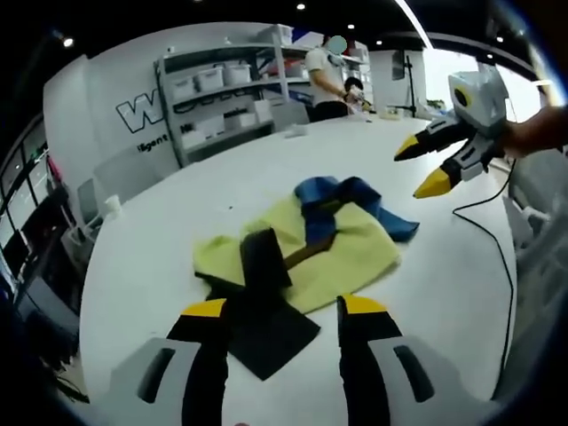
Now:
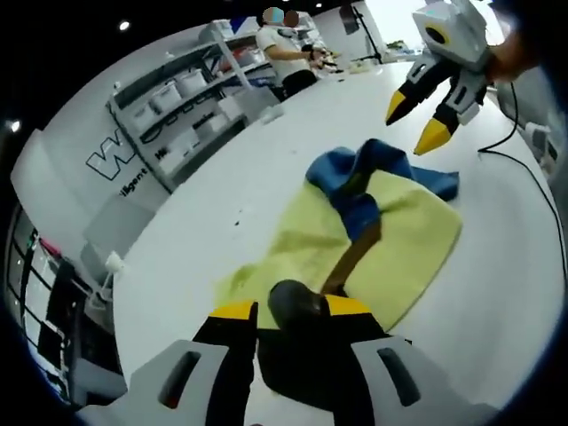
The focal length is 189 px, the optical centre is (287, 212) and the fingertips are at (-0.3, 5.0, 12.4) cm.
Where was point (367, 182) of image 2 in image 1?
[339, 208]
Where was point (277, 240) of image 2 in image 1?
[254, 225]
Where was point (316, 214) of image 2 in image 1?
[289, 217]
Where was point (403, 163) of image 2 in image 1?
[375, 203]
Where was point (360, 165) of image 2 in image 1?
[338, 194]
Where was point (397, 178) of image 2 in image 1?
[362, 212]
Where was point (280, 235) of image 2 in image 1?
[257, 222]
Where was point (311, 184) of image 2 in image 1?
[295, 195]
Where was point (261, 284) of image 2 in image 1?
[231, 251]
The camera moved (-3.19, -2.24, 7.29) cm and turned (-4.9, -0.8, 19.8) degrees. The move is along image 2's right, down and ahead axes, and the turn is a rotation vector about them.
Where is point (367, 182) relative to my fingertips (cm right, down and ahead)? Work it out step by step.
In image 1: (339, 208)
Lens distortion: too large to triangulate
Depth ≈ 26.0 cm
Right of the camera ≈ 12.0 cm
Down from the camera ≈ -4.5 cm
Offset = (right, down, depth) - fingertips = (12.0, -4.5, 26.0) - (-0.3, 5.0, 12.4) = (12.3, -9.5, 13.6) cm
Between the fingers? no
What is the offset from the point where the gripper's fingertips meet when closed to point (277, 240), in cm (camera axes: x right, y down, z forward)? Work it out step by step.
In image 1: (254, 225)
Lens distortion: small
Corrected for the turn = (254, 225) rotated by (4.9, 0.8, -19.8) degrees = (260, 219)
Disparity in y = 219 - 240 = -21 px
Pixels from centre = 219 - 212 = 7 px
Depth = (focal length · move down - pixels from centre · move ahead) / disparity = (189 · (-2.24) - 7 · 7.29) / (-21) = (-423.36 - 51.03) / (-21) = -474.39 / (-21) = 22.6 cm
Right of the camera = (x - centre x) · depth / focal length = (277 - 287) · 22.6 / 189 = -1.2 cm
Down from the camera = (y - centre y) · depth / focal length = (240 - 212) · 22.6 / 189 = 3.3 cm
Offset = (right, down, depth) - fingertips = (-1.2, 3.3, 22.6) - (-0.3, 5.0, 12.4) = (-0.9, -1.7, 10.2) cm
Between the fingers? no
